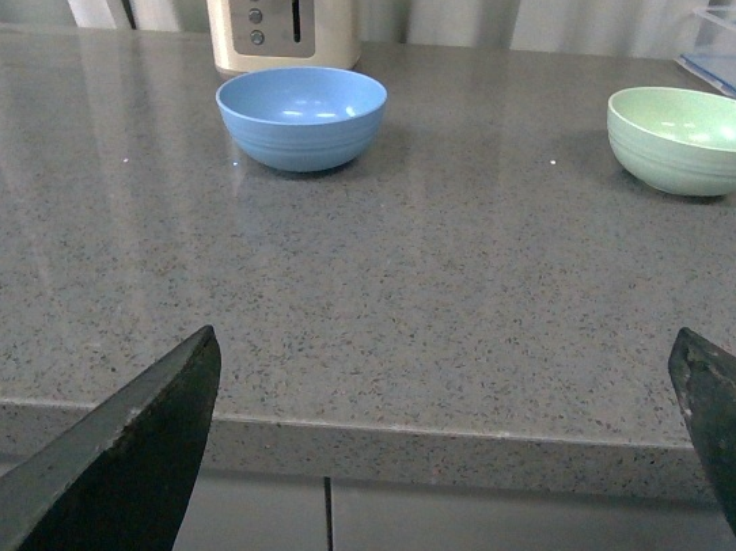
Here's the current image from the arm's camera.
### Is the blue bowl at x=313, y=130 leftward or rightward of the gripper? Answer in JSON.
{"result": "left"}

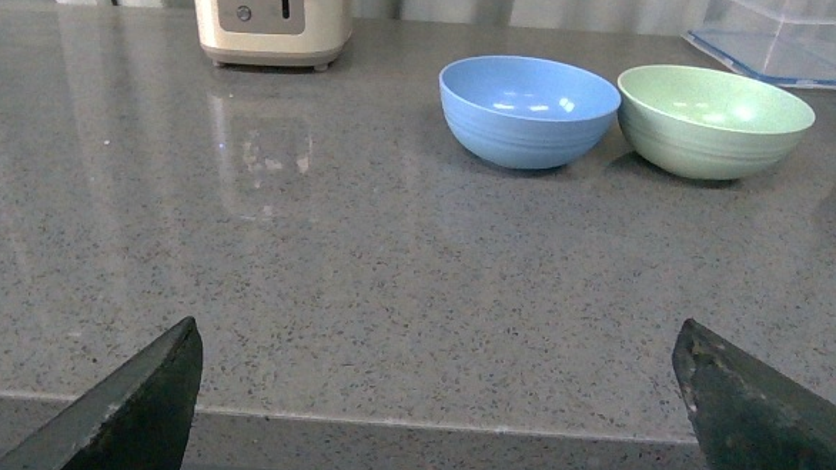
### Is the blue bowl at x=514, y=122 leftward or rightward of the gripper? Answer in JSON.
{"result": "right"}

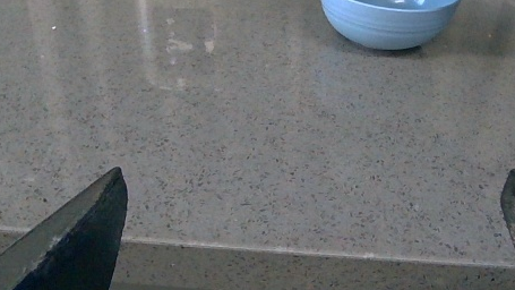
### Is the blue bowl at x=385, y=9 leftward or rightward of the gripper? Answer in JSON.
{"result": "right"}

